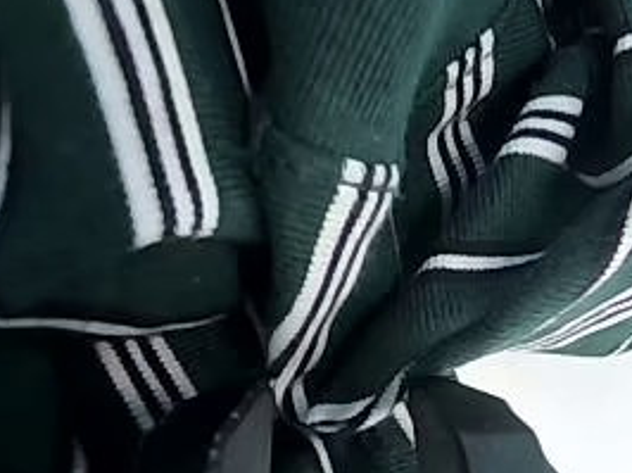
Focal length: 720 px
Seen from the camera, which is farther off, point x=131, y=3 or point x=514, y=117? The more distant is point x=514, y=117.
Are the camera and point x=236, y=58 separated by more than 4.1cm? yes
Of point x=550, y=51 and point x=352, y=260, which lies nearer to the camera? Point x=352, y=260 is closest.
